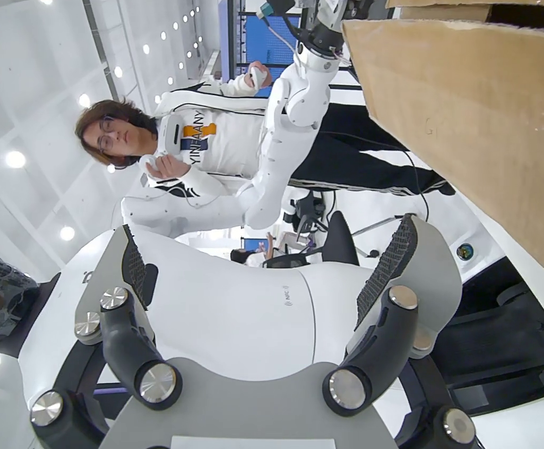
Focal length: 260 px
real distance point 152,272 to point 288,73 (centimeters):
40.5
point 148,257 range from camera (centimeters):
40.9
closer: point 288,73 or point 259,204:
point 288,73
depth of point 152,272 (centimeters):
39.3
